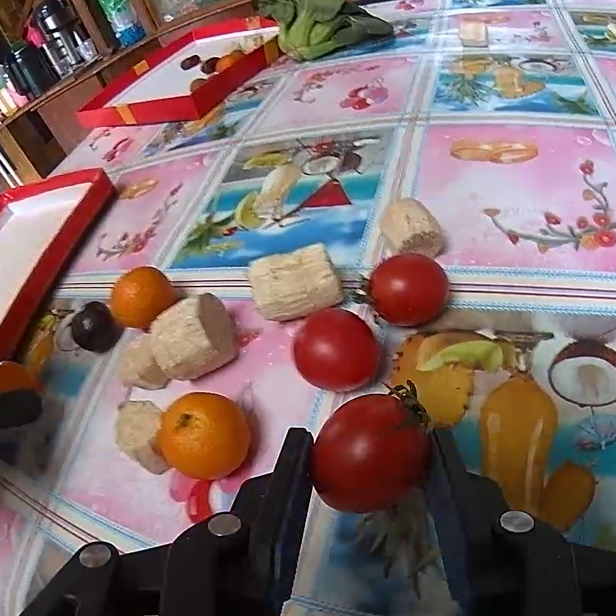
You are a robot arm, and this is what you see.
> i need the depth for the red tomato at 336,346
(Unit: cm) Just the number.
15.8
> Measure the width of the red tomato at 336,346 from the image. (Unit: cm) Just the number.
3.2
